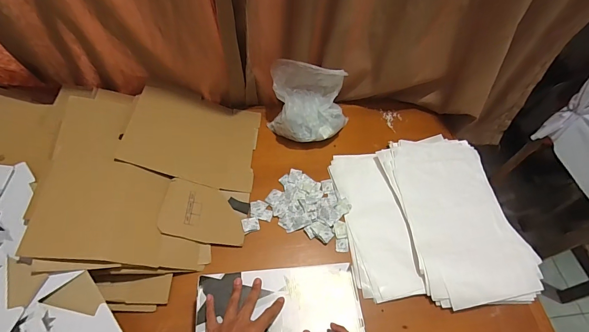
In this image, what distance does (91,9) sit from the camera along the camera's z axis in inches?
25.84

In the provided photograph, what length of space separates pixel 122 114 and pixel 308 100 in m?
0.46

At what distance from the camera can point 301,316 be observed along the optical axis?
568 millimetres

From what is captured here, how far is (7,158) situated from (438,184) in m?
0.96

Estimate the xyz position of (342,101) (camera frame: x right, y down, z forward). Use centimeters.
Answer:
(14.5, -19.2, 98.5)

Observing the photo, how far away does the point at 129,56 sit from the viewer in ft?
2.60

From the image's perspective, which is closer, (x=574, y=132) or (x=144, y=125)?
(x=144, y=125)

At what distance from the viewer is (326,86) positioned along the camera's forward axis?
0.92 metres

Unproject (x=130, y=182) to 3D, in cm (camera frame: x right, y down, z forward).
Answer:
(-35.2, 3.5, 70.4)

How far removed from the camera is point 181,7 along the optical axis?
67.6 cm

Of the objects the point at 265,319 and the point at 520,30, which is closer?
the point at 265,319

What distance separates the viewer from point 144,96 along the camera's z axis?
83.2 cm

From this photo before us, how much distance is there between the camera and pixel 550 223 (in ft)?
5.08

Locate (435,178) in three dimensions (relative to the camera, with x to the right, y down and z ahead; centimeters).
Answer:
(35.6, 3.1, 82.5)

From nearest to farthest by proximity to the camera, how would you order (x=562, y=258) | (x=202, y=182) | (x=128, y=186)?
(x=128, y=186)
(x=202, y=182)
(x=562, y=258)

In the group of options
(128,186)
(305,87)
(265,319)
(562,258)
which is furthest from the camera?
(562,258)

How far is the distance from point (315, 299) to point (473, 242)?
16.10 inches

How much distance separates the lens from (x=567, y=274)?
59.29 inches

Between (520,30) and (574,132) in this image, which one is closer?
(520,30)

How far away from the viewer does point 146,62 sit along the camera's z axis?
0.80 metres

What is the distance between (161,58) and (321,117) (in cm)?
41.8

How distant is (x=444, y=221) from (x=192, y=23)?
28.48 inches

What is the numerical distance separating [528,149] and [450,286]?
2.312 feet
